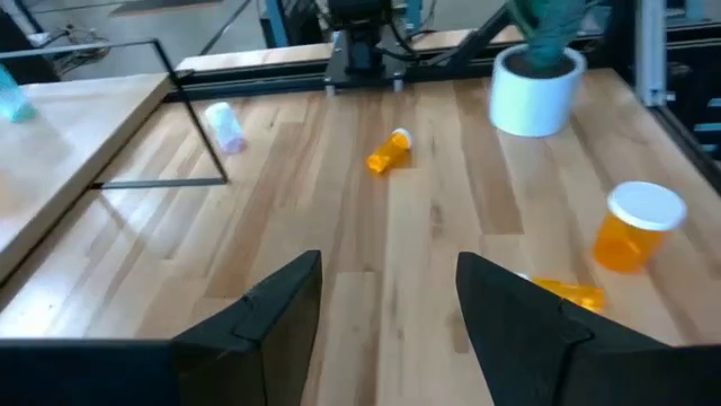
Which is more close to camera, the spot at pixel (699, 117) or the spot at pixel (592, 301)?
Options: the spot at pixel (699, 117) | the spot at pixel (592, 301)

the spot at pixel (592, 301)

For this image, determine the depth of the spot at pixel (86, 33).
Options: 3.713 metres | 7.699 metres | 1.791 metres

3.713 metres

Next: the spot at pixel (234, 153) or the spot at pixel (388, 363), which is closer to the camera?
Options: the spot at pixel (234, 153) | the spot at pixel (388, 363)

the spot at pixel (388, 363)

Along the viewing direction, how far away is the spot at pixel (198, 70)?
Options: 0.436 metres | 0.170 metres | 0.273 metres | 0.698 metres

0.698 metres

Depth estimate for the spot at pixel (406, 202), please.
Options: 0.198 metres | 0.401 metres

0.401 metres

